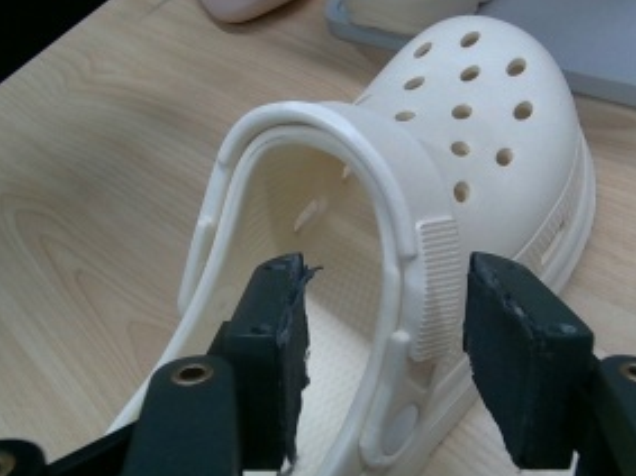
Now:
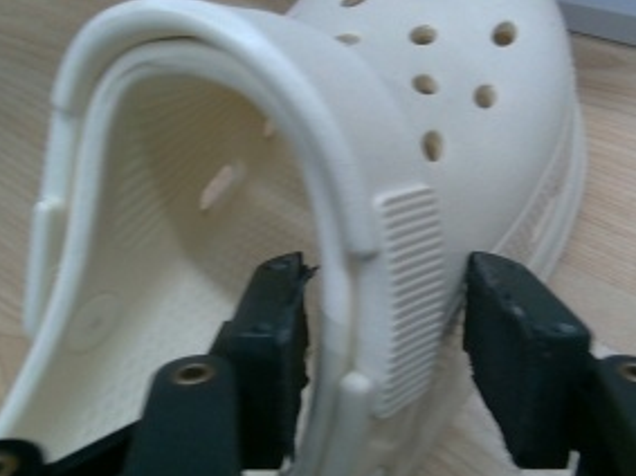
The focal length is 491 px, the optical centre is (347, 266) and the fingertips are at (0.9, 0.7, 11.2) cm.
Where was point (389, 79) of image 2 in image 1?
[434, 145]
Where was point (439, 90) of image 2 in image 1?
[470, 153]
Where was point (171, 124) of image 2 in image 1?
[282, 170]
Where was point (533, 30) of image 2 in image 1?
[546, 107]
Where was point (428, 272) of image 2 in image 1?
[451, 278]
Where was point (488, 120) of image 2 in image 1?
[506, 174]
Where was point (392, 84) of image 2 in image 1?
[436, 149]
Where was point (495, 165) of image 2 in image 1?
[508, 205]
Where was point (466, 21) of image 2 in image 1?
[495, 101]
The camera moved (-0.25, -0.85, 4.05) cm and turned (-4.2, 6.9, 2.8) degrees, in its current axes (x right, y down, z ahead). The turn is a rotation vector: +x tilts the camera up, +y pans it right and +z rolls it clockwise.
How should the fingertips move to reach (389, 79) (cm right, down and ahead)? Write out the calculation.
In image 1: (434, 145)
Lens distortion: small
Corrected for the turn = (434, 145) rotated by (4.2, -6.9, -2.8) degrees = (368, 105)
Parallax in y = 105 − 79 = 26 px
Pixels from centre = 105 − 266 = -161 px
Depth = (focal length × move down − pixels from centre × move ahead) ÷ parallax = (491 × (-0.85) − (-161) × 4.05) ÷ 26 = (-417.35 − (-652.05)) ÷ 26 = 234.7 ÷ 26 = 9.0 cm
Right of the camera = (x − centre x) × depth ÷ focal length = (389 − 347) × 9.0 ÷ 491 = 0.8 cm
Down from the camera = (y − centre y) × depth ÷ focal length = (79 − 266) × 9.0 ÷ 491 = -3.4 cm
Offset = (right, down, depth) − fingertips = (0.8, -3.4, 9.0) − (0.9, 0.7, 11.2) = (-0.1, -4.1, -2.2) cm
Between the fingers? no
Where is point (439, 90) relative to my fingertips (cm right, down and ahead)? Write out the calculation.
In image 1: (470, 153)
Lens distortion: small
Corrected for the turn = (470, 153) rotated by (4.2, -6.9, -2.8) degrees = (404, 113)
Parallax in x = 404 − 439 = -35 px
Pixels from centre = 404 − 347 = 57 px
Depth = (focal length × move right − pixels from centre × move ahead) ÷ parallax = (491 × (-0.25) − 57 × 4.05) ÷ (-35) = (-122.75 − 230.85) ÷ (-35) = -353.6 ÷ (-35) = 10.1 cm
Right of the camera = (x − centre x) × depth ÷ focal length = (439 − 347) × 10.1 ÷ 491 = 1.9 cm
Down from the camera = (y − centre y) × depth ÷ focal length = (90 − 266) × 10.1 ÷ 491 = -3.6 cm
Offset = (right, down, depth) − fingertips = (1.9, -3.6, 10.1) − (0.9, 0.7, 11.2) = (1.0, -4.3, -1.1) cm
Between the fingers? no
